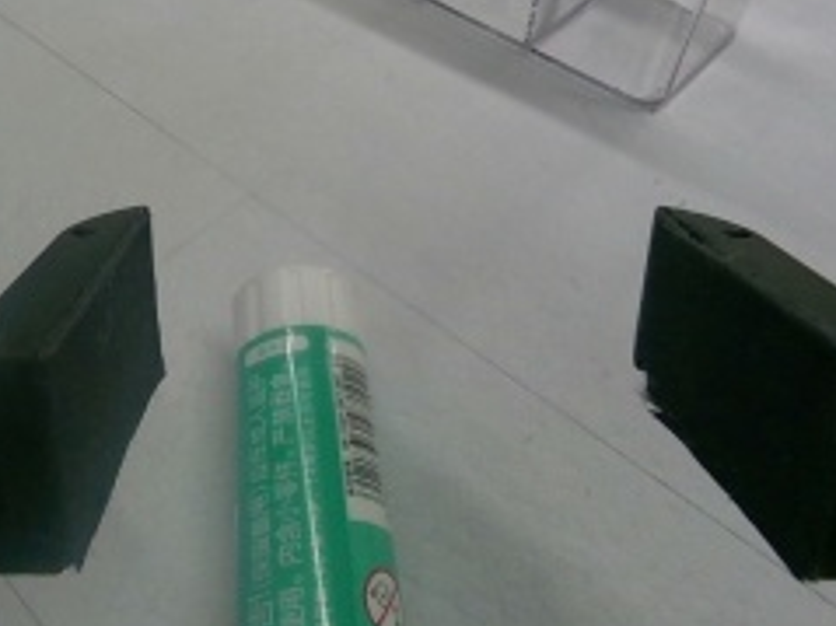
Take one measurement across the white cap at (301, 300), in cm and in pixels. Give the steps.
Actual span ~ 2.2 cm
Opposite edges: (237, 307), (351, 295)
Span in pixels = sqrt((351 - 237)**2 + (307 - 295)**2) = 115 px
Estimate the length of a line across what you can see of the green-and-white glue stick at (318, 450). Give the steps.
Actual span ~ 2.3 cm
Opposite edges: (241, 452), (377, 450)
Span in pixels = sqrt((377 - 241)**2 + (452 - 450)**2) = 136 px
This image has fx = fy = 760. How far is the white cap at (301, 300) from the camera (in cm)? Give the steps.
Distance from the camera = focal length * actual span / span in pixels = 760 * 2.2 / 115 = 14.5 cm
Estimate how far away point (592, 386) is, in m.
0.158
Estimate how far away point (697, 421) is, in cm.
8.8
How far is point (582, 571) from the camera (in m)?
0.134
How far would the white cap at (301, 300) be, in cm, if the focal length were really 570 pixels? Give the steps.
Distance from the camera = focal length * actual span / span in pixels = 570 * 2.2 / 115 = 10.9 cm
